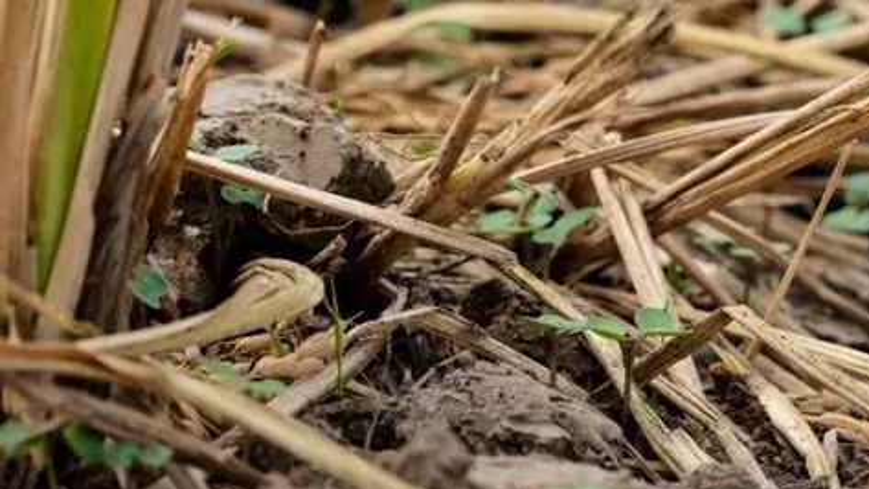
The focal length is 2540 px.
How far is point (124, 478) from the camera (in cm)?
50.9
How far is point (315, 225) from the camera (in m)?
0.619
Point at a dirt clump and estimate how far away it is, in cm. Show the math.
Pixel: (511, 416)
Endpoints: (406, 394), (623, 440)
Apparent size = sqrt((623 - 406)^2 + (440 - 394)^2) = 222 px
Actual size ≈ 4.9 cm
Depth = focal length * actual size / apparent size = 2540 * 4.9 / 222 = 56.1 cm
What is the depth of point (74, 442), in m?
0.501
